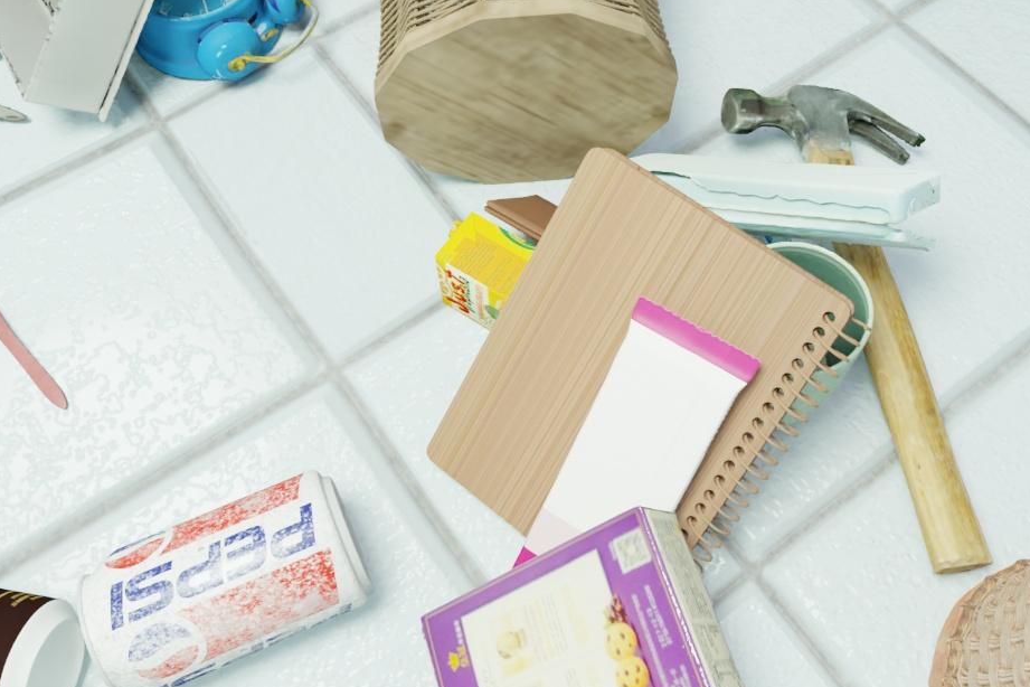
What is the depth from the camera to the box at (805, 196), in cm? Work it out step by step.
Edges: (631, 159), (940, 185)
True size across the view ≈ 18.5 cm
Apparent size = √((940 - 631)² + (185 - 159)²) = 310 px
Focal length ≈ 1030 px
Distance = focal length · true size / apparent size = 1030 · 18.5 / 310 = 61.5 cm
